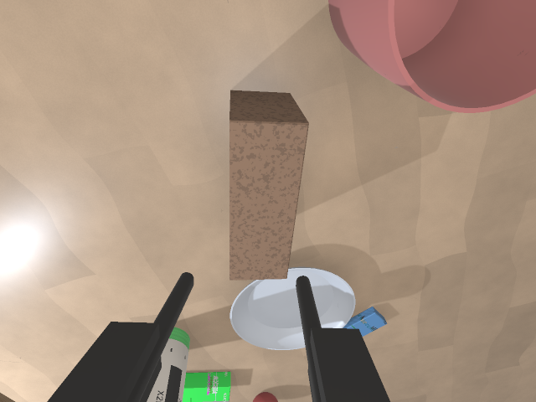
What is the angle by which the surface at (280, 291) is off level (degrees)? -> 0
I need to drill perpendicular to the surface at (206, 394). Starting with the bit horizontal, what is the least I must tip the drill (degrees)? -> 90
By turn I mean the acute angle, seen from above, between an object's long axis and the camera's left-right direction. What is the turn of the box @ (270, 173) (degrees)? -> 86
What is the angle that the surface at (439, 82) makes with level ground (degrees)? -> 87
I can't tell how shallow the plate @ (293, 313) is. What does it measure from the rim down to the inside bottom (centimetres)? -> 1.5
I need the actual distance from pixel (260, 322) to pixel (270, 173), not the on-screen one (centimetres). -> 23.6
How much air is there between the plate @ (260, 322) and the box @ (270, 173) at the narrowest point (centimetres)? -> 4.1
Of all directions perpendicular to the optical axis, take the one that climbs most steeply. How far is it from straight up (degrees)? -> 57
